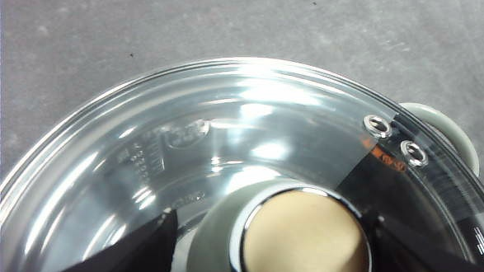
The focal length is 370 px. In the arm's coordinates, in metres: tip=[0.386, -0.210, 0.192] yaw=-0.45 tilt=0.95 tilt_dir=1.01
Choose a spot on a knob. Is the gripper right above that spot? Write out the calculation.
Knob: pixel (301, 264)
Where the gripper would land: (269, 220)
Error right in the picture ≈ 0.007 m
Error up in the picture ≈ -0.019 m
Picture right, in the arm's axes = (cos(yaw), sin(yaw)) = (cos(-0.45), sin(-0.45)) = (0.900, -0.435)
Picture up, in the arm's axes = (-sin(yaw), cos(yaw)) = (0.435, 0.900)
Move = error right × picture right + error up × picture up = 0.007 × (0.900, -0.435) + (-0.019) × (0.435, 0.900) = (-0.002, -0.020) m
Target = tip + move = (0.386, -0.210) + (-0.002, -0.020) = (0.384, -0.230) m
Length of the move = √((-0.002)² + (-0.020)²) = 0.02010 m
Lined up (within 0.02 m)? 0.02010 ≥ 0.02, so no
